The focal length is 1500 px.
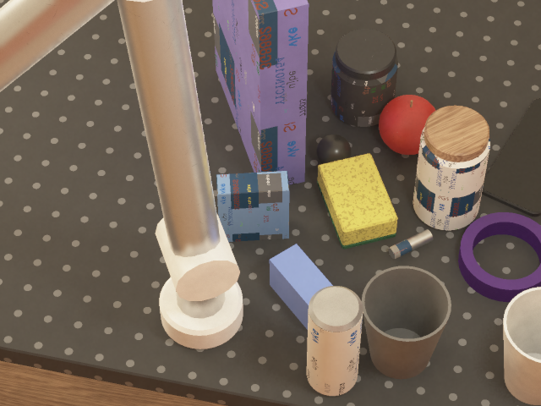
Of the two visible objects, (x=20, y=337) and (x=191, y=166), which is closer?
(x=191, y=166)

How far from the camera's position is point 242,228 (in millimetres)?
1646

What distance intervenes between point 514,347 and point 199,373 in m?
0.33

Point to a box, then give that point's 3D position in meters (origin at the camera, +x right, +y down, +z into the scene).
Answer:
[265, 79], at (-0.005, -0.128, 1.551)

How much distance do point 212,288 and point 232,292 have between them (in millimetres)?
82

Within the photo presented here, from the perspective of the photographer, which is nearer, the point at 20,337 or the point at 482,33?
the point at 20,337

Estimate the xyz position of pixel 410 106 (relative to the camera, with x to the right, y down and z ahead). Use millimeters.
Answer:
(158, -109, 1694)

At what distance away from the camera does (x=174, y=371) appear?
156.8 centimetres

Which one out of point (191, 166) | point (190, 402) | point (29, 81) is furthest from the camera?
point (190, 402)

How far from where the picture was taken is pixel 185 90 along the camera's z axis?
1.28m

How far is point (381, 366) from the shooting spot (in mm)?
1551

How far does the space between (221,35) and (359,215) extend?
26.4 centimetres

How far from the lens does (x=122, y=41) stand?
1844mm

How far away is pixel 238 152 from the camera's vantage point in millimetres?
1740

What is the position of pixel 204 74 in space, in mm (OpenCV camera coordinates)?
(-80, -154, 1811)

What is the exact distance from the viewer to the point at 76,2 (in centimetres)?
116.4

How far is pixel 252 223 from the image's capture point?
164.0 cm

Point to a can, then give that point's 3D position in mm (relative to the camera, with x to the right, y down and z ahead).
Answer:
[334,340], at (62, 133, 1456)

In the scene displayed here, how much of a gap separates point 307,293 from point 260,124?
18.9cm
